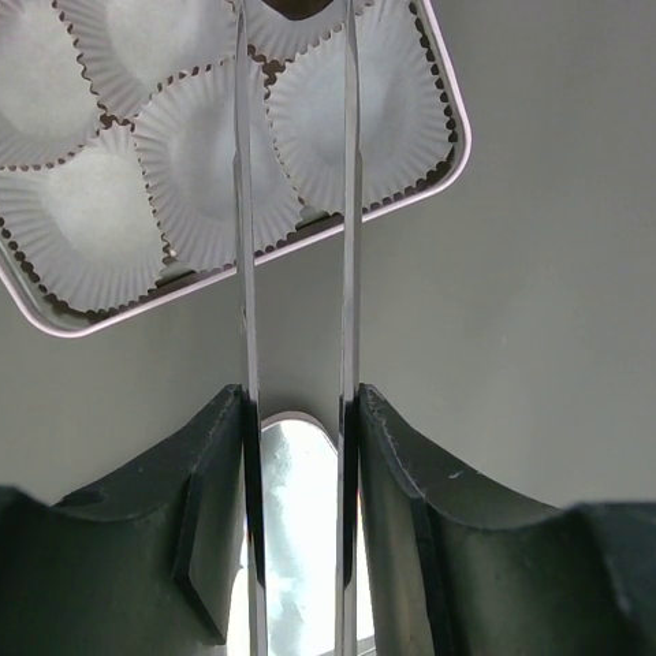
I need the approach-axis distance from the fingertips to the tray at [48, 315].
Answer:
6.2 centimeters
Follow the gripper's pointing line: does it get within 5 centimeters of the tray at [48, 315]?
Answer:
No
